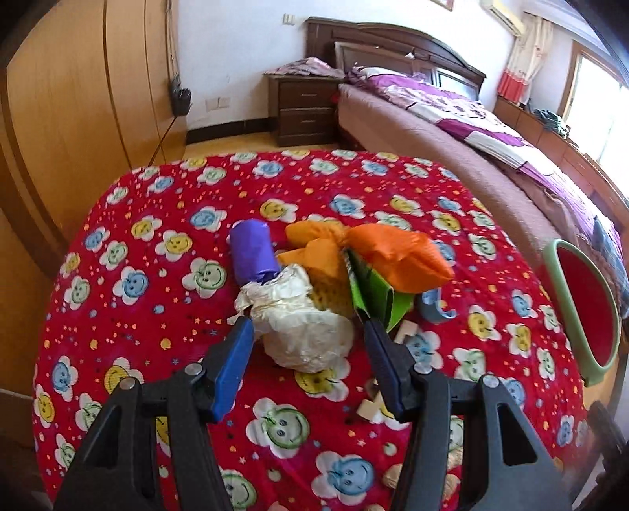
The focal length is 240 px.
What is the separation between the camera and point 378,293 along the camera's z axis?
136mm

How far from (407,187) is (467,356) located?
0.222 meters

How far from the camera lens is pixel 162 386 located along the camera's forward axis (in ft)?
0.213

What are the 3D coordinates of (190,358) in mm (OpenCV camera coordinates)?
(-82, 66, 138)

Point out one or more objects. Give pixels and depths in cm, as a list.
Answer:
- red flowered tablecloth (165, 220): 22.0 cm
- crumpled white paper wad (303, 326): 11.7 cm

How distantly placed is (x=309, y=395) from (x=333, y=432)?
0.094 feet

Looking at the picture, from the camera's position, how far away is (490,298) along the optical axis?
183 millimetres

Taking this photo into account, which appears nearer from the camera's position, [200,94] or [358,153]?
[358,153]

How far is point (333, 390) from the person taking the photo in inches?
5.28

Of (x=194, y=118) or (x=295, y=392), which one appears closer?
(x=295, y=392)

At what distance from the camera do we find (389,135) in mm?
1013

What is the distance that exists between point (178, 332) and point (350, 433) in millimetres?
134

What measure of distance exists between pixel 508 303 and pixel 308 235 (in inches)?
8.18

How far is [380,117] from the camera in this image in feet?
3.388

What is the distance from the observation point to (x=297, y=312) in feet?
0.390

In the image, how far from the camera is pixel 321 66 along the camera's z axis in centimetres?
122.8

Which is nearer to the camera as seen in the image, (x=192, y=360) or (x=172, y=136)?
(x=192, y=360)

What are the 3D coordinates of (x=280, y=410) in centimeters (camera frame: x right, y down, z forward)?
(-1.9, 9.0, 12.4)
